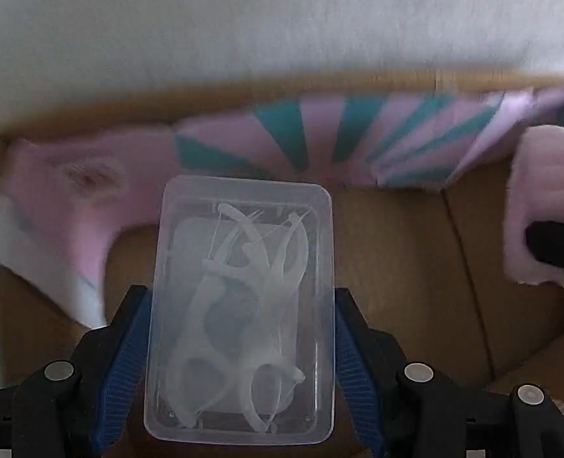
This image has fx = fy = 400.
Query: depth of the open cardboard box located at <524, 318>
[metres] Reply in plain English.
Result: The distance from the camera to the open cardboard box located at <524, 318> comes out to 0.202 m.
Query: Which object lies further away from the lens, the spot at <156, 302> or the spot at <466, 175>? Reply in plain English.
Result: Measured from the camera, the farther of the spot at <156, 302> and the spot at <466, 175> is the spot at <466, 175>.
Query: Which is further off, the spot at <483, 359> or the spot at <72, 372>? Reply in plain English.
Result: From the camera's viewpoint, the farther of the spot at <483, 359> and the spot at <72, 372> is the spot at <483, 359>.
